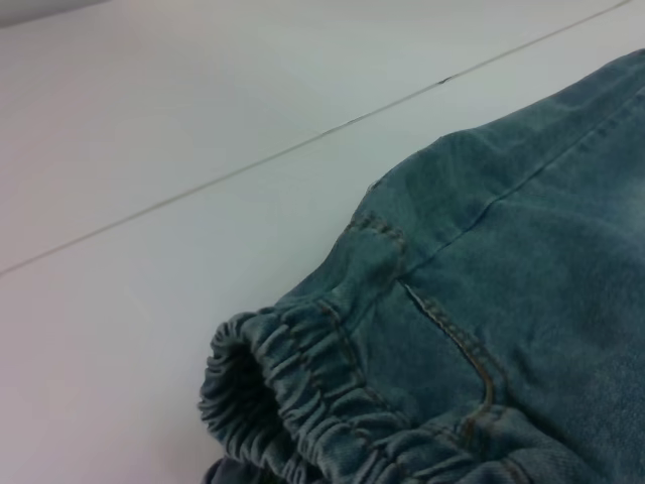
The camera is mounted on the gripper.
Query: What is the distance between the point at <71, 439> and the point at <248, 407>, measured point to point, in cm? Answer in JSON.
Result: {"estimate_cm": 7.8}
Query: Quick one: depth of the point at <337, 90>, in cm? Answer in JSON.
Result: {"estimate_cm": 56.3}
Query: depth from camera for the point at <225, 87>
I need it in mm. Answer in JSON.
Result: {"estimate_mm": 589}
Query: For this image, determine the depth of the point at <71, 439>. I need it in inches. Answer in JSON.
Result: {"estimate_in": 10.5}
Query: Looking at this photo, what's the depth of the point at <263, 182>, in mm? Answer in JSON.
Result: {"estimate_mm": 436}
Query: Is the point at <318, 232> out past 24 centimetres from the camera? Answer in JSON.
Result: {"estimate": true}
